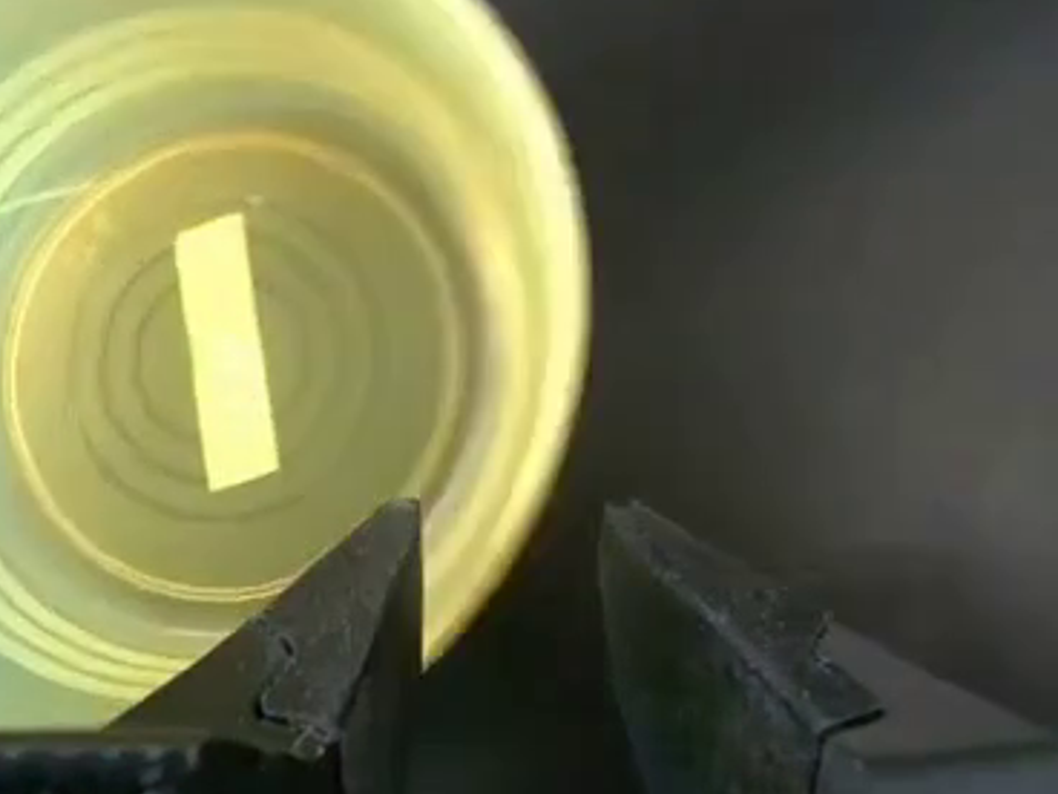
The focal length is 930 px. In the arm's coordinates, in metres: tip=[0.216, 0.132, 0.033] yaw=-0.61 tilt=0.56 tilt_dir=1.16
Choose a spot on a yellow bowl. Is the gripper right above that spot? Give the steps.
Yellow bowl: pixel (122, 309)
Going straight down, the gripper lands at: (524, 548)
Offset right in the picture: about -0.066 m
Offset up in the picture: about 0.040 m
Picture right, in the arm's axes = (cos(yaw), sin(yaw)) = (cos(-0.61), sin(-0.61)) = (0.820, -0.573)
Picture up, in the arm's axes = (-sin(yaw), cos(yaw)) = (0.573, 0.820)
Move = offset right * picture right + offset up * picture up = -0.066 * (0.820, -0.573) + 0.040 * (0.573, 0.820) = (-0.031, 0.071) m
New position = tip + move = (0.216, 0.132) + (-0.031, 0.071) = (0.185, 0.203) m
Length of the move = sqrt((-0.031)^2 + 0.071^2) = 0.077 m
Lined up (within 0.02 m)? 0.077 >= 0.02, so no
